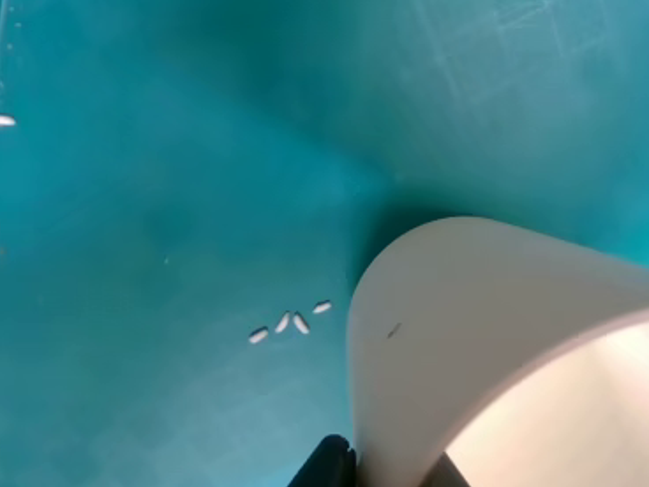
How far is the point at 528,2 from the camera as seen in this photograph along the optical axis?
135 mm

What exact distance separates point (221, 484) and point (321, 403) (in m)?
0.04

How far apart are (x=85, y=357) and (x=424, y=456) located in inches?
4.75

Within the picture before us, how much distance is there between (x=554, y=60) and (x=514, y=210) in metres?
0.04

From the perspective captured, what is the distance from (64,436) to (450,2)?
15.6 cm

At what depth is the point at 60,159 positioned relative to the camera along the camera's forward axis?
0.15 meters

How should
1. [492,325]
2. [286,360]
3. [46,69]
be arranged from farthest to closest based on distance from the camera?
[286,360], [46,69], [492,325]

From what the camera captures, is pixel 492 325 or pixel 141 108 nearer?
pixel 492 325

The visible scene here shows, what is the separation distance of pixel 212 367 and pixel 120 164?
0.06m

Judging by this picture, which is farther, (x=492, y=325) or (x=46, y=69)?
(x=46, y=69)

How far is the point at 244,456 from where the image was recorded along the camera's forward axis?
17.0cm

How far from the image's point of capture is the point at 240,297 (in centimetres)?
15.6

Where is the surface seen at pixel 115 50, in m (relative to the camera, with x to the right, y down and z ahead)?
(-0.048, -0.045, 0.139)

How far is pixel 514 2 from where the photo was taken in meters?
0.14

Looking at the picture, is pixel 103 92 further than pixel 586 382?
Yes

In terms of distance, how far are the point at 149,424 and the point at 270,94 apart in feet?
0.32

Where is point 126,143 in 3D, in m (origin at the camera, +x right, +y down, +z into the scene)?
(-0.048, -0.024, 0.145)

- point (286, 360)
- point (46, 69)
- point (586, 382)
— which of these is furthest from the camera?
point (286, 360)

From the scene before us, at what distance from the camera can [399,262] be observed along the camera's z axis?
0.13 metres

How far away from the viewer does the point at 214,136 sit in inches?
5.70

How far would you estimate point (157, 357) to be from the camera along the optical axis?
0.16 m

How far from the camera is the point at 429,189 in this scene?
0.15m

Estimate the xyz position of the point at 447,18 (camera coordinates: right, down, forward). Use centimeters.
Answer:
(2.9, -5.4, 13.6)
